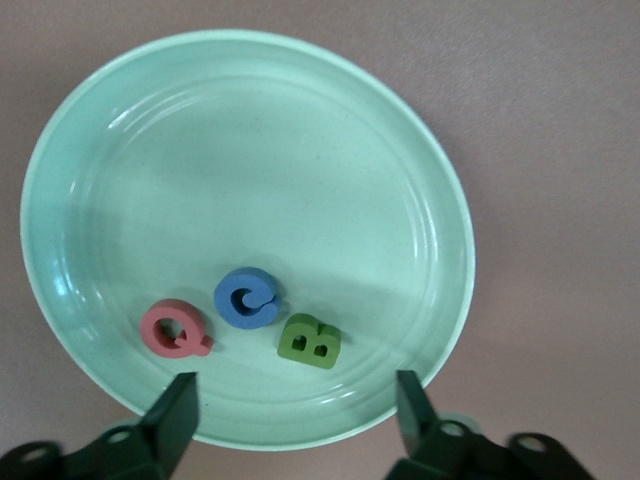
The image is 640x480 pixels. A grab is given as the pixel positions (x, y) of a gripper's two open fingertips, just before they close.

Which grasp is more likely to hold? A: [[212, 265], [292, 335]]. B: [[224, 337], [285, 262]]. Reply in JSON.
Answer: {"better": "B", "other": "blocked"}

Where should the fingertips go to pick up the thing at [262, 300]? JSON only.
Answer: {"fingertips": [[181, 325], [321, 272]]}

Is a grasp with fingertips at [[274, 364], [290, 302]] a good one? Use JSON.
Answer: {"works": false, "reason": "slips"}

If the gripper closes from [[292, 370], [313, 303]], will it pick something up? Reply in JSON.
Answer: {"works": true}

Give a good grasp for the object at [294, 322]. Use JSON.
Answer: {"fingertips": [[303, 369], [317, 308]]}

